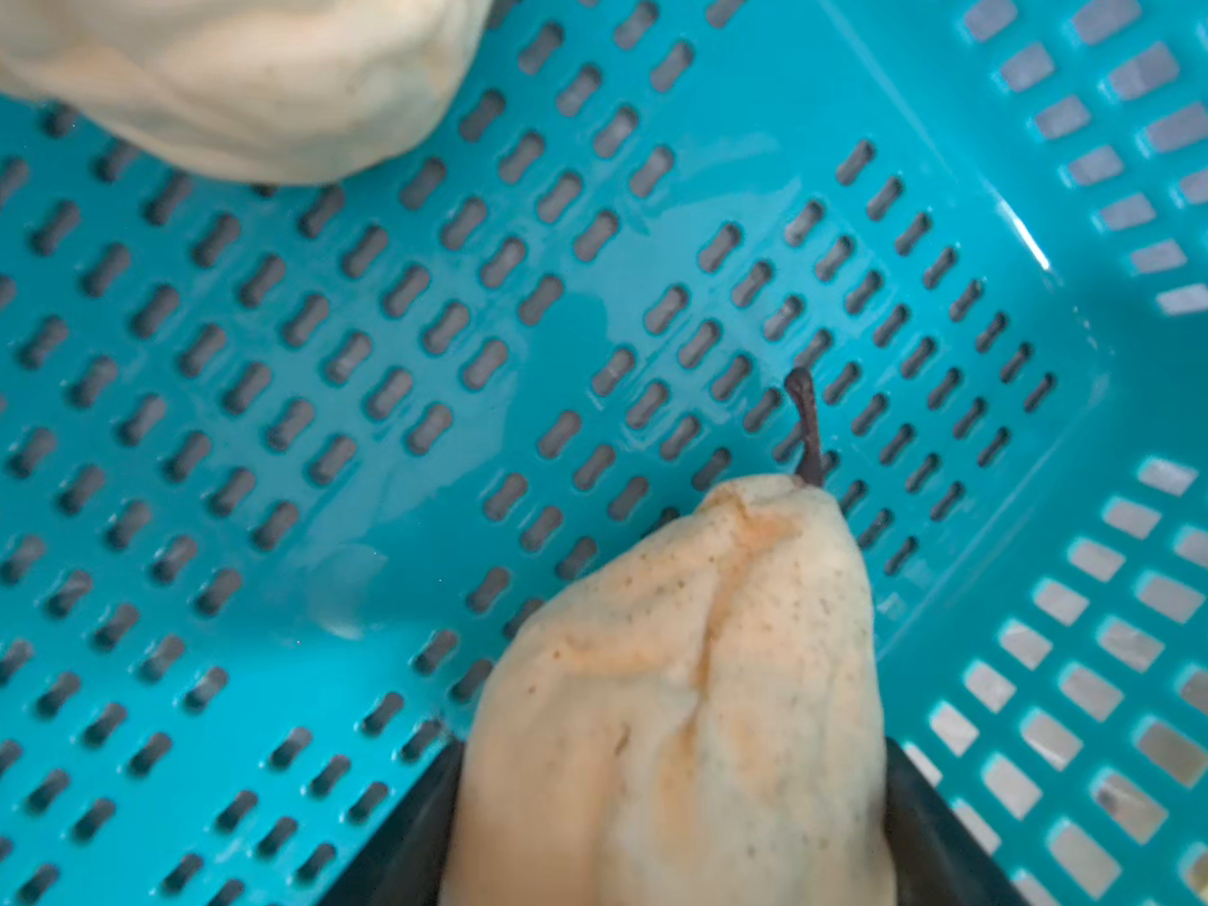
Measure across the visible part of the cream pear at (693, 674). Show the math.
True span ≈ 5.3 cm
Edge pixels: (493, 674), (876, 674)
Span in pixels = 876 - 493 = 383 px
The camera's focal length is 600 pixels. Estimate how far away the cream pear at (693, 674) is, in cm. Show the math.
Distance = focal length * true span / span in pixels = 600 * 5.3 / 383 = 8.3 cm
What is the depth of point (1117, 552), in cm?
11.6
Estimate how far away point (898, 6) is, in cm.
10.9
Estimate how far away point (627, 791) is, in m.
0.067
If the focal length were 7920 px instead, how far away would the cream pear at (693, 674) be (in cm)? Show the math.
Distance = focal length * true span / span in pixels = 7920 * 5.3 / 383 = 109.6 cm
